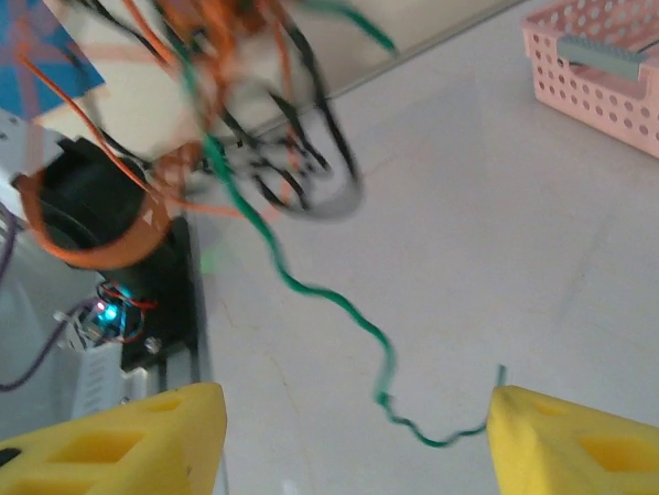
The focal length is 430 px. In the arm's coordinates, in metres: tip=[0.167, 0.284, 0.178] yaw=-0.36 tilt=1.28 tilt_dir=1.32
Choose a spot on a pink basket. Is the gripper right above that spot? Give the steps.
Pink basket: at (655, 111)
Spot straight below the gripper: below the image
Offset right in the image: about 0.182 m
Offset up in the image: about 0.244 m
Image right, in the arm's axes = (cos(yaw), sin(yaw)) = (cos(-0.36), sin(-0.36)) = (0.936, -0.352)
Image up, in the arm's axes = (-sin(yaw), cos(yaw)) = (0.352, 0.936)
Move = offset right * image right + offset up * image up = 0.182 * (0.936, -0.352) + 0.244 * (0.352, 0.936) = (0.256, 0.164) m
New position = tip + move = (0.167, 0.284) + (0.256, 0.164) = (0.423, 0.448) m
Distance to move = sqrt(0.256^2 + 0.164^2) = 0.304 m
Lined up (within 0.02 m)? 0.304 >= 0.02, so no
